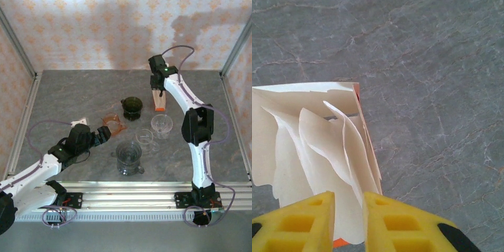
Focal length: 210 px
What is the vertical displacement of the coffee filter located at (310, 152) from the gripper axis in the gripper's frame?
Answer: up: 0.9 centimeters
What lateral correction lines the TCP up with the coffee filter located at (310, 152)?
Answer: left: 2.2 centimeters
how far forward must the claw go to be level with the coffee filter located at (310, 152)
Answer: about 2.6 centimeters
